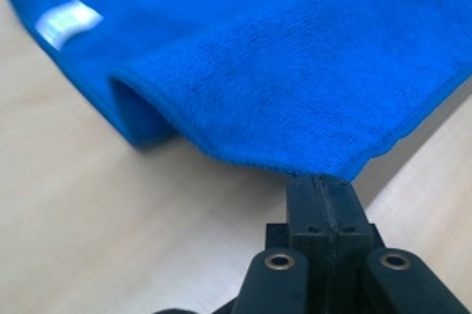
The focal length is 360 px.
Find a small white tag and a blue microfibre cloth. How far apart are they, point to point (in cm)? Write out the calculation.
Small white tag: at (69, 18), depth ≈ 21.8 cm
Blue microfibre cloth: at (293, 74), depth ≈ 18.1 cm
Gap in the image plane ≈ 14.4 cm
Depth gap = 21.8 - 18.1 = 3.7 cm
Total distance = √(gap in the image plane² + depth gap²) = √(14.4² + 3.7²) = 14.9 cm
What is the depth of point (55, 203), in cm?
16.2
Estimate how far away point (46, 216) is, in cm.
15.9
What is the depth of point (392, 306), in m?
0.061
